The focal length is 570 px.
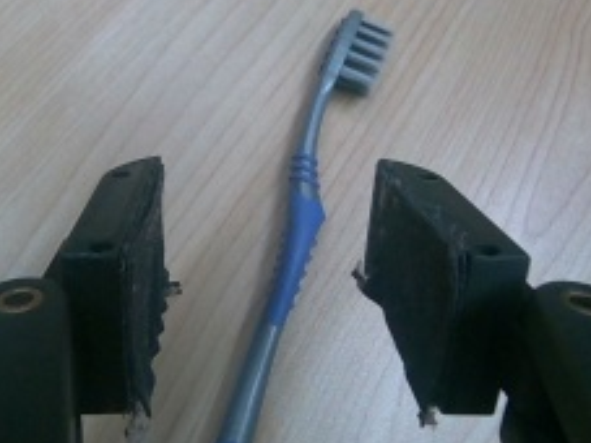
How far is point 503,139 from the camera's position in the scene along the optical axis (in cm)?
19.1

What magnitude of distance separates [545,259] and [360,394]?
0.230 ft

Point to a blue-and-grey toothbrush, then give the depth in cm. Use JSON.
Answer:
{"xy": [298, 254], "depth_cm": 16.0}

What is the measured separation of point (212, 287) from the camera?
160 mm

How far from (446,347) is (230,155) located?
0.108 metres

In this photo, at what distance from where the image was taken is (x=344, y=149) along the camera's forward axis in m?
0.180

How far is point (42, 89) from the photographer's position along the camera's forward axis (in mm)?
168

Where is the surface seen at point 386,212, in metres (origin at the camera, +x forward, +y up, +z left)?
(0.100, 0.002, -0.015)

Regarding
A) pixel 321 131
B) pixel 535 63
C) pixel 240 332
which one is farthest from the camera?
pixel 535 63

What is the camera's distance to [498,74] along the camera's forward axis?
199 mm

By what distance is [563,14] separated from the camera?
0.693 feet

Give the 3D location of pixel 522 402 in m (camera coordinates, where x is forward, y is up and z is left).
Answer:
(0.074, -0.022, -0.027)

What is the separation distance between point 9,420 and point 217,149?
0.128 m

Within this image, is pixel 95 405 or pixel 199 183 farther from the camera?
pixel 199 183

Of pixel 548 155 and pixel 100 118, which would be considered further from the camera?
pixel 548 155

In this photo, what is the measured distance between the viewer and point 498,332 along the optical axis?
0.080 m

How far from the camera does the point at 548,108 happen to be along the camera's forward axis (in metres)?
0.198
